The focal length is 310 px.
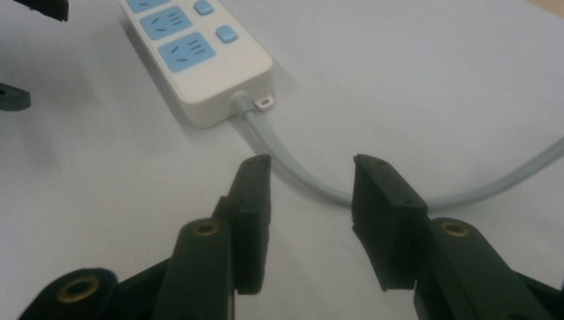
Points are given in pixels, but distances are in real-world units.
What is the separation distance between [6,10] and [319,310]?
1.308 ft

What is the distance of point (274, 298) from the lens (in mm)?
164

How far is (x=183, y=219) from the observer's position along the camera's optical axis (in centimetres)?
18.8

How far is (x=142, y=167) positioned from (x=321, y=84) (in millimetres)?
146

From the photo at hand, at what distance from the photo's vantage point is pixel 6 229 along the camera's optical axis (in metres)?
0.189

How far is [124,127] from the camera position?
0.226 meters

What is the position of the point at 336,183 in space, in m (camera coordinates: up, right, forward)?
(-0.015, 0.035, 0.197)

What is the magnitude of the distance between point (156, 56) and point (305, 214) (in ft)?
0.508

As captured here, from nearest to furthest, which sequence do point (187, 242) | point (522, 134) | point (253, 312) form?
point (187, 242) → point (253, 312) → point (522, 134)

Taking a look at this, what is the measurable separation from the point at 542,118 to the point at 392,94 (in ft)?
0.351

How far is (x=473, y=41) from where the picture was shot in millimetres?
260

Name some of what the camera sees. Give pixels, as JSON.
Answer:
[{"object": "grey cord", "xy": [298, 174]}]

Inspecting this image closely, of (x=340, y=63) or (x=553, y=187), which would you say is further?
(x=340, y=63)

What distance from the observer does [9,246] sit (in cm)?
18.4

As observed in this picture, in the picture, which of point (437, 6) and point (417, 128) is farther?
point (437, 6)

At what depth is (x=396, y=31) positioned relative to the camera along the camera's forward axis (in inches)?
10.63

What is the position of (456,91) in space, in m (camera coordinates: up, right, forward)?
(0.053, 0.135, 0.232)

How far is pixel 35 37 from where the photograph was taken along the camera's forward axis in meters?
0.283
